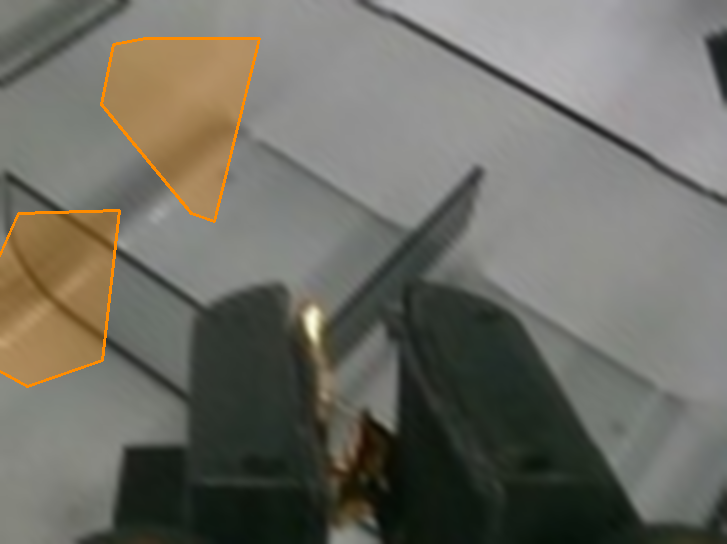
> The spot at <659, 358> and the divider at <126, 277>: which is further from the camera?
The spot at <659, 358>.
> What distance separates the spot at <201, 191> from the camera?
9.2 inches.
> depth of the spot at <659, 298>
8.4 inches.
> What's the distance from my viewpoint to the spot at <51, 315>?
8.1 inches.
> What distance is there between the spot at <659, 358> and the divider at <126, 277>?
4.0 inches.
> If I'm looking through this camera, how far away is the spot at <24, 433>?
7.4 inches.
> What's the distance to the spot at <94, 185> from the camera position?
8.8 inches.
